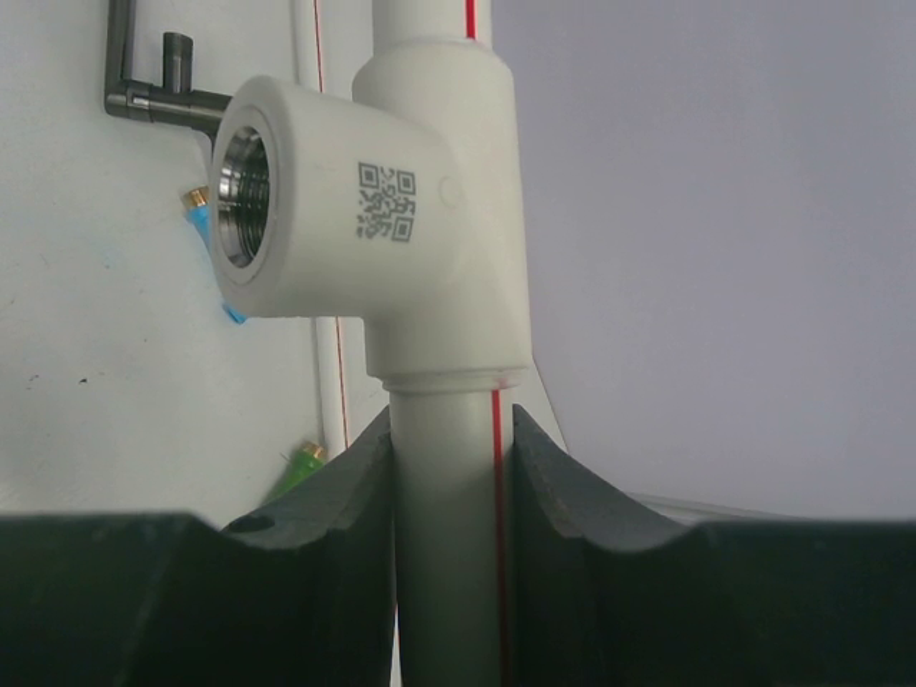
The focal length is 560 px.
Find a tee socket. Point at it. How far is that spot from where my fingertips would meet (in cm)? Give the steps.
Where the fingertips would meet: at (454, 417), depth ≈ 14.9 cm
Tee socket: at (241, 179), depth ≈ 9.6 cm
Ahead = object depth − fingertip depth = 9.6 − 14.9 = -5.3 cm
Right of the fingertips ≈ -3.6 cm
Down from the fingertips ≈ -4.7 cm
Total distance = √(ahead² + right² + down²) = √((-5.3)² + (-3.6)² + (-4.7)²) = 7.9 cm
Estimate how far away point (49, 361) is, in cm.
37.5
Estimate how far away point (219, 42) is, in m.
0.47
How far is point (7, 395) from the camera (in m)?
0.36
